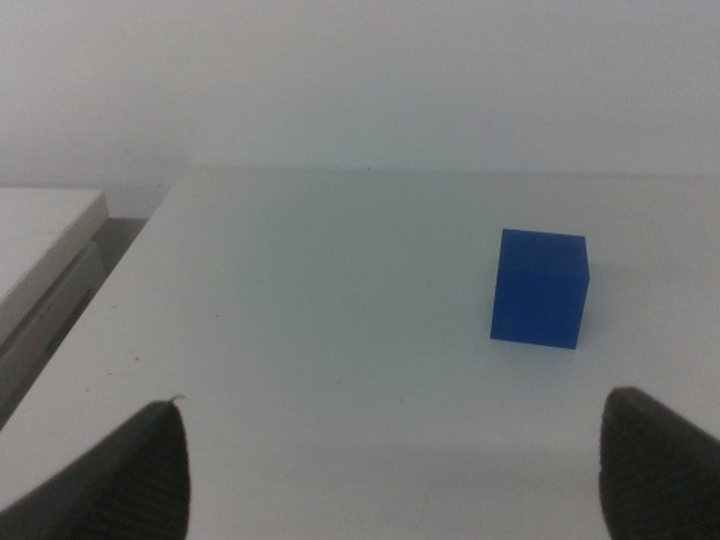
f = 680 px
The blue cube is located 279 mm from the end effector's fingertips.
